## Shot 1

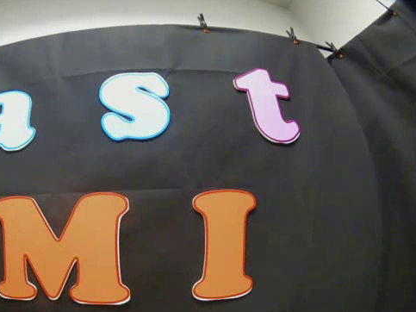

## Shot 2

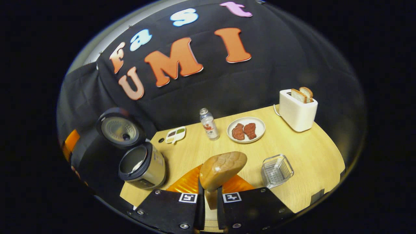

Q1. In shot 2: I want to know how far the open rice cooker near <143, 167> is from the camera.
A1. Approximately 27.9 centimeters.

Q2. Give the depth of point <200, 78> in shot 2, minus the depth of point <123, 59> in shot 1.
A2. -16.9 centimeters.

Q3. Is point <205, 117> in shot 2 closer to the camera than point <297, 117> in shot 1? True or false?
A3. True.

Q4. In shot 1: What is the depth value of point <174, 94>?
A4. Approximately 76.7 centimeters.

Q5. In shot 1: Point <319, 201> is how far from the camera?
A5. Approximately 76.5 centimeters.

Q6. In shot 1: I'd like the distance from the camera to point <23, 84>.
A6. Approximately 68.0 centimeters.

